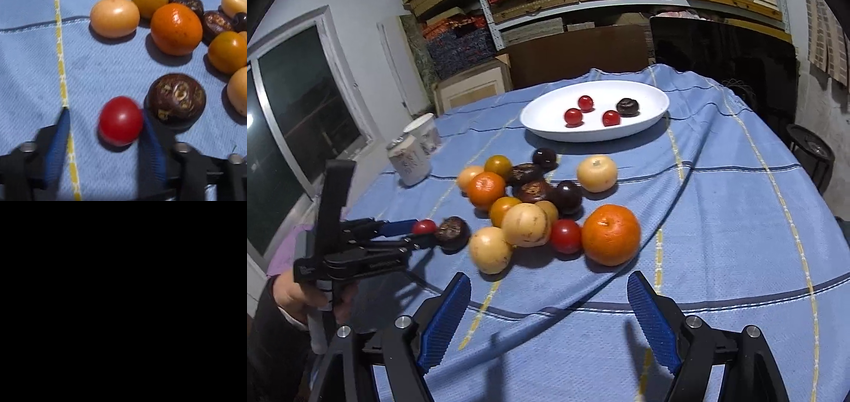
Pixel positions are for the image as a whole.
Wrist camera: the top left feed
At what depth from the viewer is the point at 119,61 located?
153 millimetres

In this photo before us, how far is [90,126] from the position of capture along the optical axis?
0.128m

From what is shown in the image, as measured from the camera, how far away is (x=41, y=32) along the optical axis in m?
0.160

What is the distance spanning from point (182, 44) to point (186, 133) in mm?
67

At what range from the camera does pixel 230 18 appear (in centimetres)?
19.4

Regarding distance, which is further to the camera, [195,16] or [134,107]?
[195,16]

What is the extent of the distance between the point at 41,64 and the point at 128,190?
0.396ft

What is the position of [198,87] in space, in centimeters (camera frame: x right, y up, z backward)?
(5.4, 0.8, -12.5)

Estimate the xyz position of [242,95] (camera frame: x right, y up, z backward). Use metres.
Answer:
(0.093, -0.001, -0.123)

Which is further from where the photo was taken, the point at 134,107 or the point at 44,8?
the point at 44,8

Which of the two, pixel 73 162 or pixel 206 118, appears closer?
pixel 73 162

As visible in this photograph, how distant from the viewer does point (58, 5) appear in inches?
7.00

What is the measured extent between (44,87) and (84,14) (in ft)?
0.295

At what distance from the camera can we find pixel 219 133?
133 mm

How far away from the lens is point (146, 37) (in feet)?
0.547

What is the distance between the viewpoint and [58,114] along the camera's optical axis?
0.420ft

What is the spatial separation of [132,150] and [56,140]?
2.14 inches
